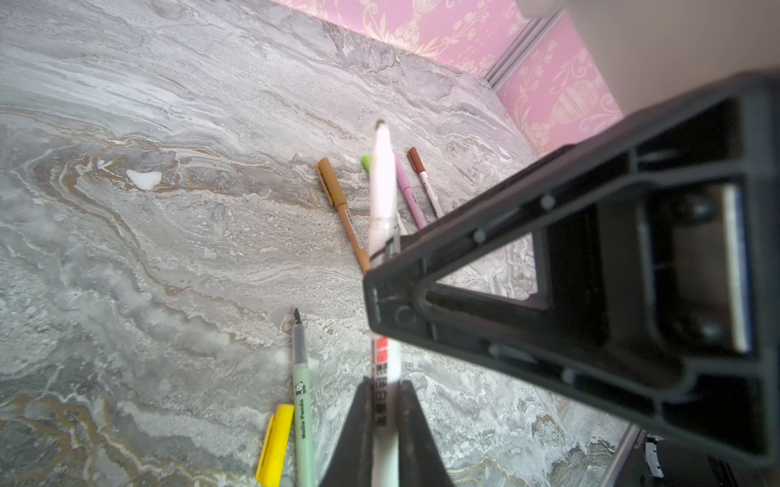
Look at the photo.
From the camera's view, relative to the brown-capped pen at 425,180, the yellow cap at 275,442 is on the left.
The correct sideways move for the gripper to avoid the capped tan pen at 341,211 is to the right.
Looking at the image, the pale green pen at 303,405 is positioned relative to the capped tan pen at 341,211 in this vertical direction: down.
Looking at the image, the white pen at 383,190 is positioned relative to the yellow cap at 275,442 in this vertical direction: up.
The correct sideways move for the gripper to line up with the pale green pen at 303,405 is to the left.
